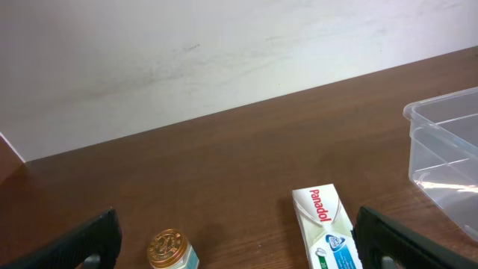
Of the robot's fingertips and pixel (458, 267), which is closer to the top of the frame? The robot's fingertips are closer to the top edge than pixel (458, 267).
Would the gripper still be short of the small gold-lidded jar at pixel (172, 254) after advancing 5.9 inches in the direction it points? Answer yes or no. No.
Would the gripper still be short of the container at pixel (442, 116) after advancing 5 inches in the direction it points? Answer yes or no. Yes.
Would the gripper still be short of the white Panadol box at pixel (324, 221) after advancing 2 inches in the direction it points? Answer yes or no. Yes.
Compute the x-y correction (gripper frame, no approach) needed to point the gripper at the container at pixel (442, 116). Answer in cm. Aligning the claw with the container at pixel (442, 116) in the end effector's frame takes 23.4 centimetres right and 3.0 centimetres down.
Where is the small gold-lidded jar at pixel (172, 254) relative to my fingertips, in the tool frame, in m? It's 0.064 metres left, 0.131 metres down and 0.086 metres forward.
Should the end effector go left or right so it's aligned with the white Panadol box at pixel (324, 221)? The white Panadol box at pixel (324, 221)? right.
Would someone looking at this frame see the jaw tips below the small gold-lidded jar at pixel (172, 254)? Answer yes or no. No.
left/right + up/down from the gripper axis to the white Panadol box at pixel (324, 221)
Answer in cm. The in-plane displacement from the gripper axis to the white Panadol box at pixel (324, 221) amounts to 8.8 centimetres right and 11.8 centimetres down.
